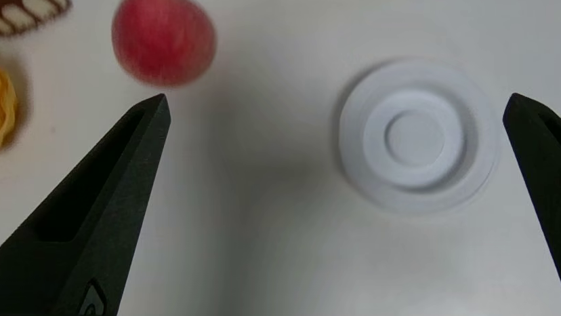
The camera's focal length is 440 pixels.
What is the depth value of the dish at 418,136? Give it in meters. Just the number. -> 0.300
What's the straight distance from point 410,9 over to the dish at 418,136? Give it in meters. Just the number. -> 0.098
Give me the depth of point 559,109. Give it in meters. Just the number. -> 0.298
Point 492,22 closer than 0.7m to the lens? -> Yes.
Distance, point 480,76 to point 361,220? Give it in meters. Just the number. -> 0.134
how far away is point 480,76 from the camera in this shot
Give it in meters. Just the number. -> 0.308
